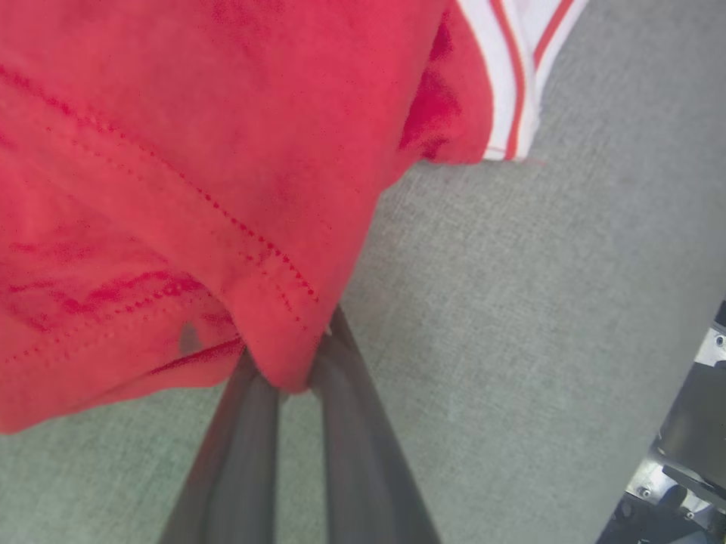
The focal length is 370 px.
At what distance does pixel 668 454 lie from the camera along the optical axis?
5.92 inches

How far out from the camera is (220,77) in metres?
0.088

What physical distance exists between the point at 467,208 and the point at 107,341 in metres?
0.108

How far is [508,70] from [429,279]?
0.060 meters

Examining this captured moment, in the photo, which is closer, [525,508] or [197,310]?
[197,310]

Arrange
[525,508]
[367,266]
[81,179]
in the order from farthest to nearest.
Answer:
[525,508] > [367,266] > [81,179]

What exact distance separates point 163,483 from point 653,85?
8.03 inches

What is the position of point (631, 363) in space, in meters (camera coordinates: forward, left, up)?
(0.142, -0.095, -0.032)

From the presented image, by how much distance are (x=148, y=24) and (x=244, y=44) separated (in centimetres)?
2.4

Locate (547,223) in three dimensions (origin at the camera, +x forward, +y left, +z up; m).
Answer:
(0.126, -0.059, 0.016)

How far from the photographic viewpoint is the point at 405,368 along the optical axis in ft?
0.382

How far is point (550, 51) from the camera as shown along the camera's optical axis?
11.8cm

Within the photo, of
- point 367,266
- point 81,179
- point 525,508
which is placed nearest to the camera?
point 81,179

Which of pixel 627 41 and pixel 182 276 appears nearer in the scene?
pixel 182 276

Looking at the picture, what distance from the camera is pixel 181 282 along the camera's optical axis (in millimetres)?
91

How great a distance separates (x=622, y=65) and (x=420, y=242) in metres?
0.093

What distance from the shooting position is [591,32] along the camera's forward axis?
124 millimetres

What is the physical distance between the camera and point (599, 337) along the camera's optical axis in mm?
136

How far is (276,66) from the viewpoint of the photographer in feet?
0.292

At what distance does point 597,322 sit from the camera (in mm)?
135

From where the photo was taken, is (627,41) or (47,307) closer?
(47,307)

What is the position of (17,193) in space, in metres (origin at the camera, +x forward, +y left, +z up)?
(0.081, 0.087, 0.020)

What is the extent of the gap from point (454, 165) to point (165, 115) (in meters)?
0.082
